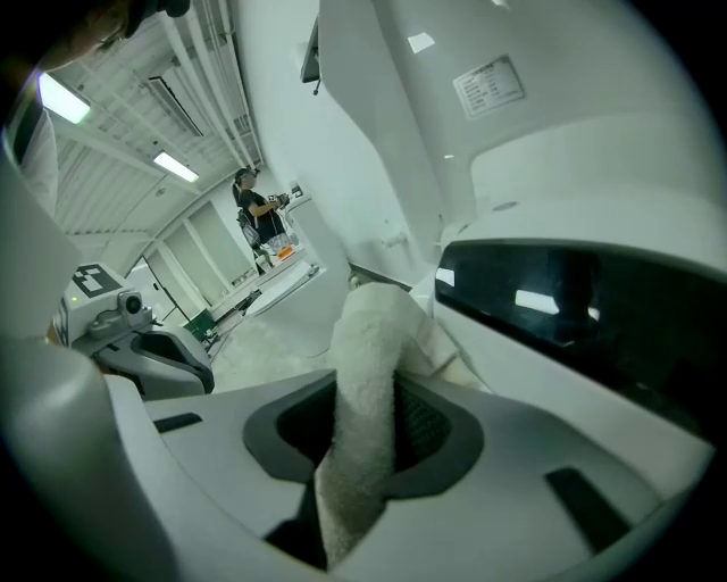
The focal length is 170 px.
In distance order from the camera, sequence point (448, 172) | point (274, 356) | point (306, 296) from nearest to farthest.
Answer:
1. point (448, 172)
2. point (306, 296)
3. point (274, 356)

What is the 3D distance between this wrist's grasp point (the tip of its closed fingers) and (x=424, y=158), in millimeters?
181

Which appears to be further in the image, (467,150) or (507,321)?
(467,150)

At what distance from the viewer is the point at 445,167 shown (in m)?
0.12

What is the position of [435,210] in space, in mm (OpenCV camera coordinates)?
(65, -72, 147)

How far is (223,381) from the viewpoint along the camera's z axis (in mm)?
1127

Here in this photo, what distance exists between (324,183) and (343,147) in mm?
494

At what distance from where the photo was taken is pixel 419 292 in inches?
5.62

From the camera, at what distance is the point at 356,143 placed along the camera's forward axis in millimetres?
528

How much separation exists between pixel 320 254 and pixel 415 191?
0.68 m

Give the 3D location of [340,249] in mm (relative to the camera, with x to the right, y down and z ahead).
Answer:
(-123, -183, 805)

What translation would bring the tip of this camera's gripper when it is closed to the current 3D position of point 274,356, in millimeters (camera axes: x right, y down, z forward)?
(-662, 449, 1016)

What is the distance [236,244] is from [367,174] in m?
3.74

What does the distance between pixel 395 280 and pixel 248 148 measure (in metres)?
3.83

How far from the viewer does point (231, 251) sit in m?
3.08

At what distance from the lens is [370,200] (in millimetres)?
711

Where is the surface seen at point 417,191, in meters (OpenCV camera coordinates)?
(0.046, -0.086, 0.139)

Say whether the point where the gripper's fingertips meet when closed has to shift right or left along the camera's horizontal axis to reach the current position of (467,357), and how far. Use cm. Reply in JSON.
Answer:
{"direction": "right", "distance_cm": 7.3}

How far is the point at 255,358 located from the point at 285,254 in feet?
2.99

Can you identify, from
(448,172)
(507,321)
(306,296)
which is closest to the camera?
(507,321)

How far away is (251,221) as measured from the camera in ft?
4.51

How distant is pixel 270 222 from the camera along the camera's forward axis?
56.23 inches

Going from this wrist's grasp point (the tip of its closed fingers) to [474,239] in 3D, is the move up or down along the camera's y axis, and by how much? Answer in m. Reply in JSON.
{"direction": "up", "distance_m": 0.084}

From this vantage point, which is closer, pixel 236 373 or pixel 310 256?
pixel 310 256

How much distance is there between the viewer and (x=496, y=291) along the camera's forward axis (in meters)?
0.07

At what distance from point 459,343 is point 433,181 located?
0.457 feet

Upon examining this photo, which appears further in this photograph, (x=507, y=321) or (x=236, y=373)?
(x=236, y=373)
